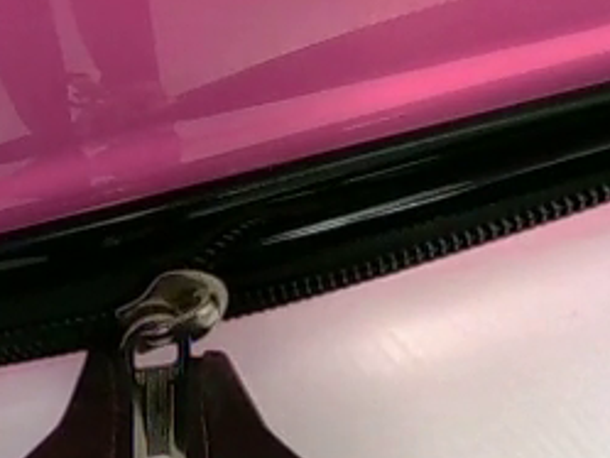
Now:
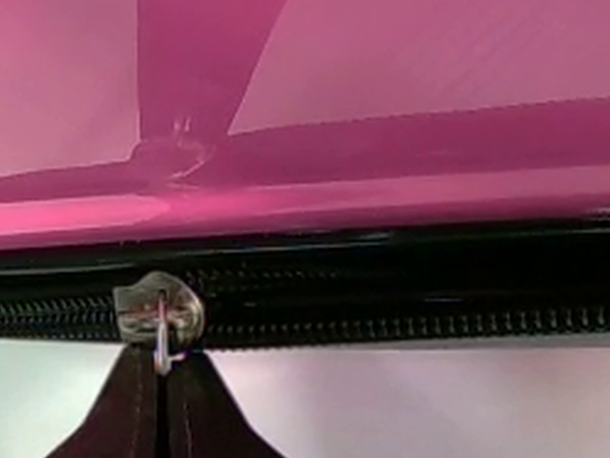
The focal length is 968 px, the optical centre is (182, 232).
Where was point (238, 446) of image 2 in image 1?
on the gripper
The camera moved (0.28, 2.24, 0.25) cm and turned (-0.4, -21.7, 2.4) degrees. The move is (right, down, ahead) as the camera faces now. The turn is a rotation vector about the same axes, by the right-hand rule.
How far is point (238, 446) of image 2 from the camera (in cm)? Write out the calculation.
Same point in image 1: it moves with the camera, so can't triangulate
Estimated depth: about 10.1 cm
